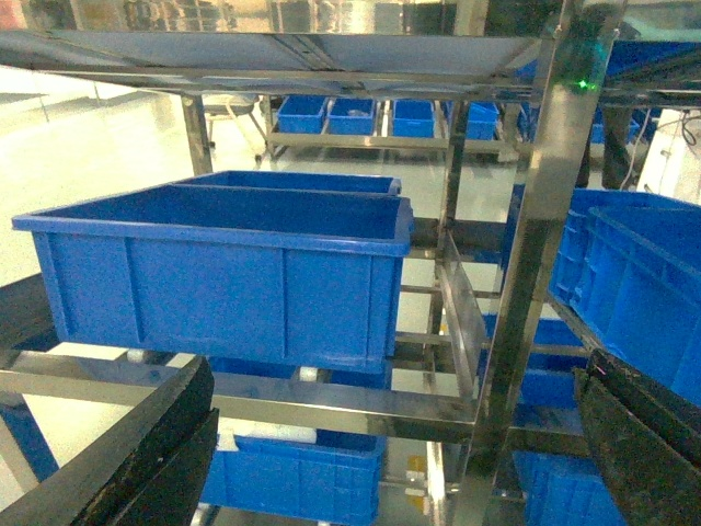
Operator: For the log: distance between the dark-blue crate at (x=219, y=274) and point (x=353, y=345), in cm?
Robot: 17.5 centimetres
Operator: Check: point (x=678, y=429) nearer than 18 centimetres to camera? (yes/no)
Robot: yes
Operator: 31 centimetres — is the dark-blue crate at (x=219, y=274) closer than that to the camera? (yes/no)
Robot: no
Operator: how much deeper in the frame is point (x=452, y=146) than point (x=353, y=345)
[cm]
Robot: 50.3 centimetres
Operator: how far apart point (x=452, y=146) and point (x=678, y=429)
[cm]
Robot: 101.6 centimetres
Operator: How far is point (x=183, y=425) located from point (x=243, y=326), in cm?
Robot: 46.1 centimetres
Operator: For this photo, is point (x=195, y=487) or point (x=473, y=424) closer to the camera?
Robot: point (x=195, y=487)
